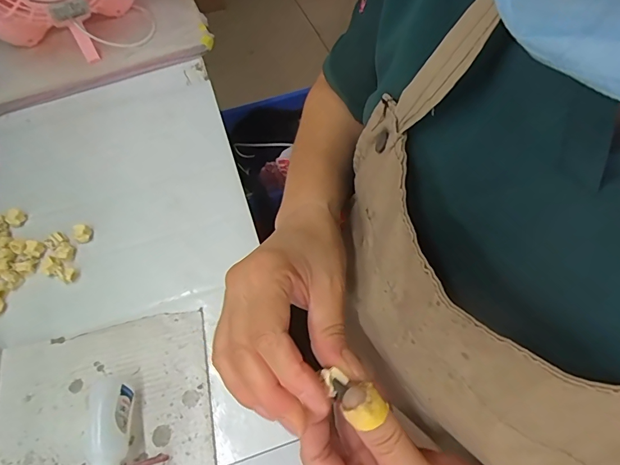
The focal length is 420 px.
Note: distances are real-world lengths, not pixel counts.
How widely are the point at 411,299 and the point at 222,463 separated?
184 mm

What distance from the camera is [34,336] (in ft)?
1.094

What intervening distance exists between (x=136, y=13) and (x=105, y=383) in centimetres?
51.0

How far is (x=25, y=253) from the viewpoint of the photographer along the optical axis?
1.216ft

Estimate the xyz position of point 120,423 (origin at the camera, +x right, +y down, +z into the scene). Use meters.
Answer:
(-0.125, 0.126, 0.275)

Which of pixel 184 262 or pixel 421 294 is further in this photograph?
pixel 184 262

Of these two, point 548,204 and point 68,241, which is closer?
point 548,204

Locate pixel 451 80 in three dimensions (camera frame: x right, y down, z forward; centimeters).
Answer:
(6.7, -7.2, 19.7)

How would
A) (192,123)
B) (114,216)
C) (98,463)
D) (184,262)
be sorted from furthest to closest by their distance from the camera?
(192,123)
(114,216)
(184,262)
(98,463)

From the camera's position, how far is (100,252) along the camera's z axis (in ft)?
1.232

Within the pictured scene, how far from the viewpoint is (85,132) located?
0.464 m

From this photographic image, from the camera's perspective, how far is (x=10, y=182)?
0.421 metres

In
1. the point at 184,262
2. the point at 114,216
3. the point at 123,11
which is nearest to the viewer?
the point at 184,262

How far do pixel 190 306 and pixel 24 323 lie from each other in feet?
0.444

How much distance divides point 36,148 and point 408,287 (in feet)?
1.475

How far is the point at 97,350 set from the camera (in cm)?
32.4

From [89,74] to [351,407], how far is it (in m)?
0.510

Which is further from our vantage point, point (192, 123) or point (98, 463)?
point (192, 123)

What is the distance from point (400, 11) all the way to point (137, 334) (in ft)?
0.966

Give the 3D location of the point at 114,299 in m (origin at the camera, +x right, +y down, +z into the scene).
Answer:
(-0.163, 0.056, 0.347)

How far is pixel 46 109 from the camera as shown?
0.492m

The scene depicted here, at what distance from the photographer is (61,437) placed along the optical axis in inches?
11.60

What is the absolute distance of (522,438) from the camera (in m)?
0.173
